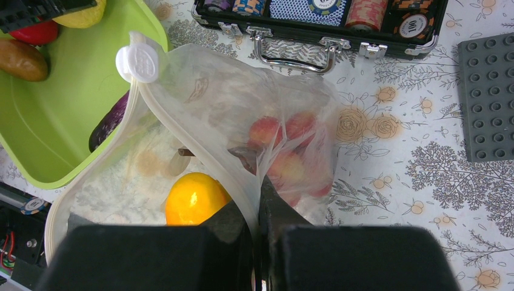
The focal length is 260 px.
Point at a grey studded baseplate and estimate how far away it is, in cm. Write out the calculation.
Position in the image: (486, 54)
Edge pixels: (486, 37), (486, 160)
Size in the image = 160 - 37 = 123 px
Real size ≈ 12.5 cm
Distance = focal length · real size / size in the image = 260 · 12.5 / 123 = 26.4 cm
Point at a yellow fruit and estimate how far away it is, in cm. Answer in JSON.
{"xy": [80, 19], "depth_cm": 37.3}
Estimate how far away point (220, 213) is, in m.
0.090
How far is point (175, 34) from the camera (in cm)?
39.7
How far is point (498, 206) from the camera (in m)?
0.271
